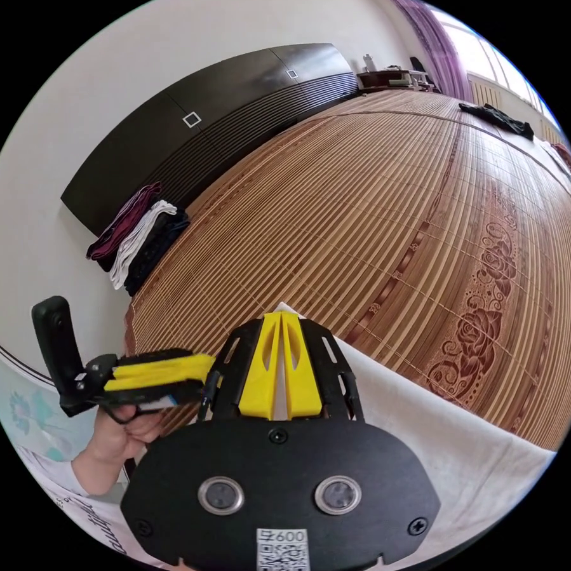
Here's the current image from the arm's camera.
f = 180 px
Input: Compute the depth of point (x=299, y=394) in camera coordinates. Report lengths in millimeters.
Output: 62 millimetres
Input: Which has the larger depth value, point (x=246, y=139) or point (x=142, y=178)?
Output: point (x=246, y=139)
Input: What's the depth to point (x=357, y=258), in millimeters?
Output: 229 millimetres
Input: Looking at this photo, what's the depth of point (x=307, y=253), in millimeters?
Output: 270 millimetres
Input: depth of point (x=345, y=280)
Report lengths in millimeters.
Output: 221 millimetres
Input: What's the camera's distance to point (x=234, y=187), in millimeters?
Output: 542 millimetres
